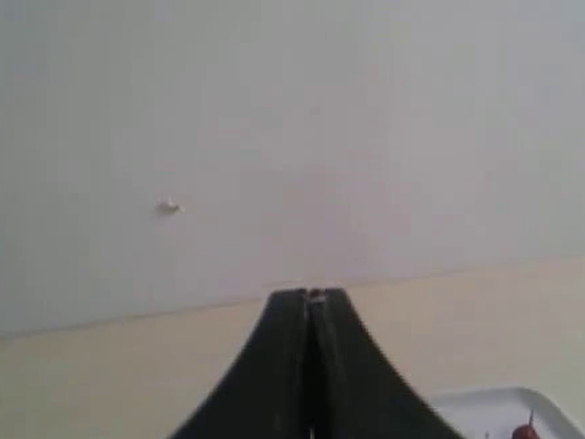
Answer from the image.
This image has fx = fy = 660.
> The spot at pixel <291, 288> — depth? I need it in metres.
Maybe 0.802 metres.
> Please tell me the depth of the spot at pixel <362, 216> as seen from the camera. I need it in metres.
Somewhere near 0.791 metres.
> How much distance separates the camera from the spot at pixel <169, 143>? I need it in metres.
The camera is 0.697 metres from the spot at pixel <169, 143>.
> What distance separates the spot at pixel <550, 332> from the spot at pixel <169, 143>? I need it in metres.
About 0.465 metres.
> Find the distance between the spot at pixel <550, 332> and the camera. I need it in metres.
Approximately 0.740 metres.
> the depth at the spot at pixel <467, 166>? I need it in metres.
0.800 metres.
